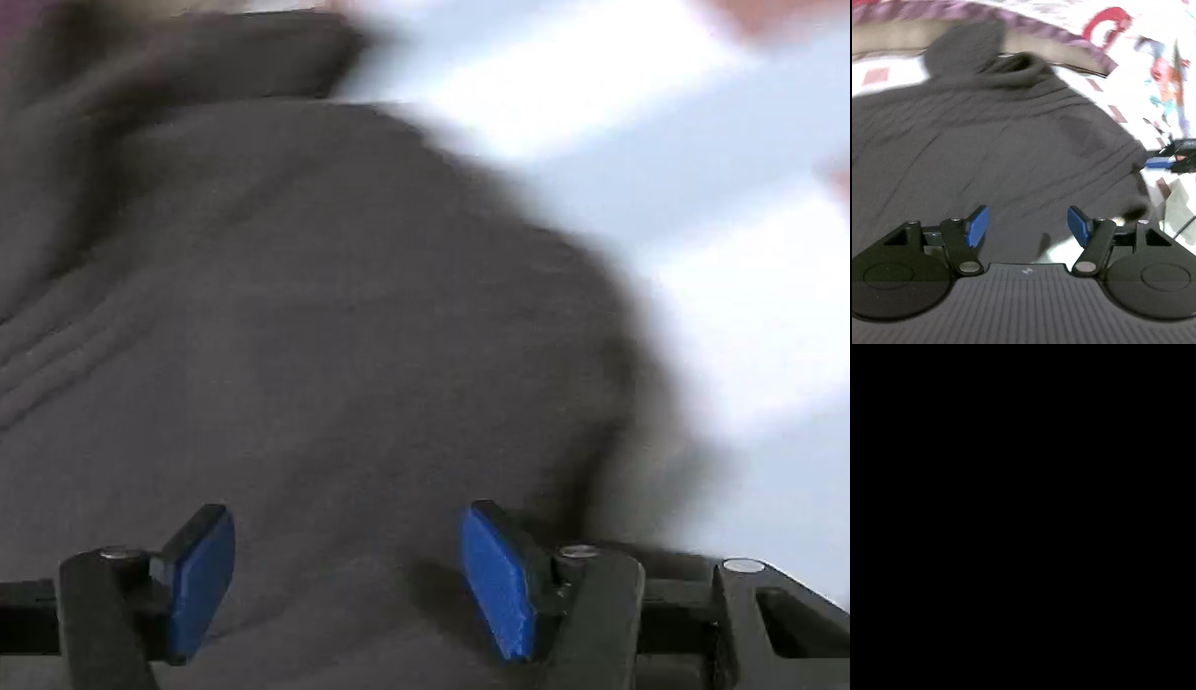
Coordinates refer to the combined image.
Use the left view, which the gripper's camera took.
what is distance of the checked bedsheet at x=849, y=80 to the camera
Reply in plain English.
It's 0.190 m away.
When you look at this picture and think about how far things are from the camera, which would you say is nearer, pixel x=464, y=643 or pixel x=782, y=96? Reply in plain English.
Pixel x=464, y=643 is in front.
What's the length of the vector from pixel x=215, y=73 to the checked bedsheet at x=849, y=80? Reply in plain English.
I get 0.245 m.
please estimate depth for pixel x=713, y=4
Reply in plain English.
It's about 0.225 m away.
